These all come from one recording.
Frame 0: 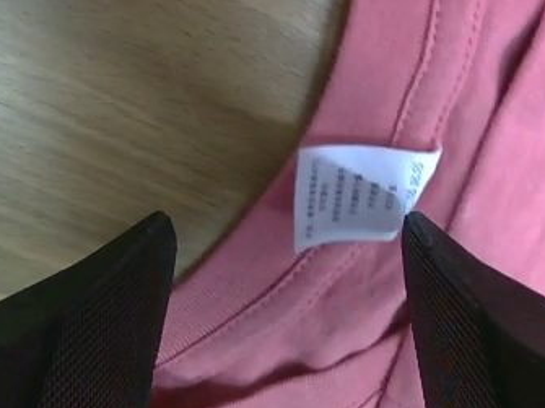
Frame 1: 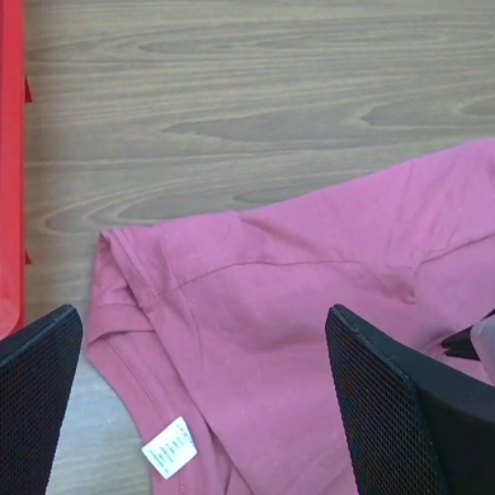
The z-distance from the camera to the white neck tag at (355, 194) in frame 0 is fifteen centimetres.
